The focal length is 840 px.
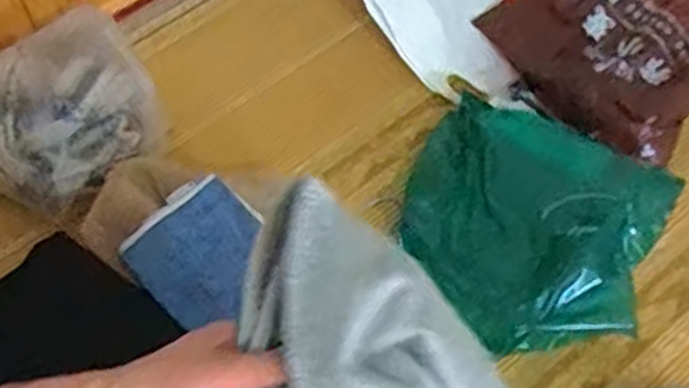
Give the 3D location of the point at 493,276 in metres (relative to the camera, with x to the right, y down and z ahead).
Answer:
(0.188, 0.108, 1.096)

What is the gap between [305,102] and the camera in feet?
4.424

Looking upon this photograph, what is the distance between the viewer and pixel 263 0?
142.9cm

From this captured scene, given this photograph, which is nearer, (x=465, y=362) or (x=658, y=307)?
(x=465, y=362)

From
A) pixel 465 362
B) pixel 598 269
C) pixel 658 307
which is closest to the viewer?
pixel 465 362

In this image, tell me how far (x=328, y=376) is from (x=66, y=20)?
93.9 centimetres

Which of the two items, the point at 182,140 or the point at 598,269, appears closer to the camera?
the point at 598,269

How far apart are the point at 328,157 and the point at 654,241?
48.0cm

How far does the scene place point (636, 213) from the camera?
3.818ft

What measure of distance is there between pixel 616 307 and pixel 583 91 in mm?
376

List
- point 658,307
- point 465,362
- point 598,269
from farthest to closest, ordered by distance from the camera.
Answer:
point 658,307, point 598,269, point 465,362

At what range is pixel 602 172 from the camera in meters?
1.219

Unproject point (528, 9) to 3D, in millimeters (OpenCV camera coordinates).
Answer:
(287, -289, 1402)

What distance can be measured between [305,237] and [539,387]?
0.748m

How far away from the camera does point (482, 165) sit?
1.230 metres

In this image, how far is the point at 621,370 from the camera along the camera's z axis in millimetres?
1140

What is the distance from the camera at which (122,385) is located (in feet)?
1.432

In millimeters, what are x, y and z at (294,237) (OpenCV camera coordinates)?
(-28, 25, 469)

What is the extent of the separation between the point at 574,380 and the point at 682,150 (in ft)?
1.364

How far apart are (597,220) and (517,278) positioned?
0.128m

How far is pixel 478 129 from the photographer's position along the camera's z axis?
1293mm

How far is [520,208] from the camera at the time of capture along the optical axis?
1170 mm
